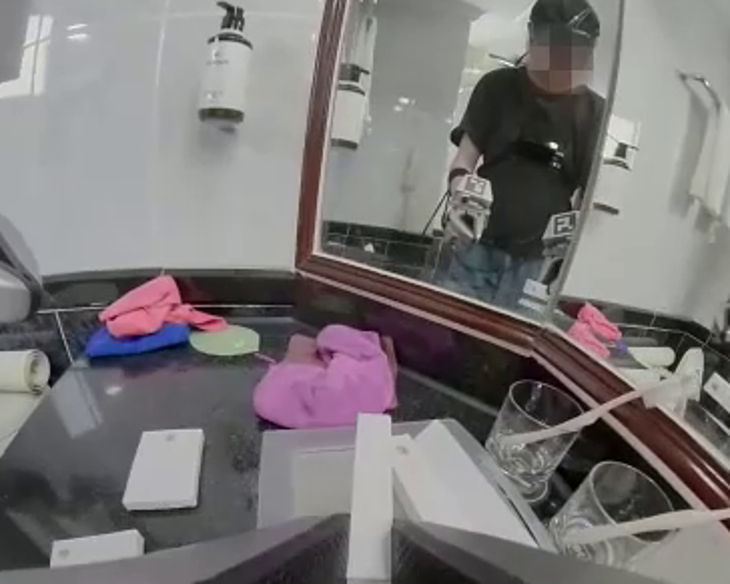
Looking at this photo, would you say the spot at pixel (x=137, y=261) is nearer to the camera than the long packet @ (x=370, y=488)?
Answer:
No
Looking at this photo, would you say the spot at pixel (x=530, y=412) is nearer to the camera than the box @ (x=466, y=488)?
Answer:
No
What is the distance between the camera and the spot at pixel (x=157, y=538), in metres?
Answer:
0.154 metres
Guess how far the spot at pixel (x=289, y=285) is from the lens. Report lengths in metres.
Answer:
0.527 metres
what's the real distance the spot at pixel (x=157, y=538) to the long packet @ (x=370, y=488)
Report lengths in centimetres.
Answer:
20.0 centimetres
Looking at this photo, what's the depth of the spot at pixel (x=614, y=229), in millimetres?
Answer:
687 millimetres
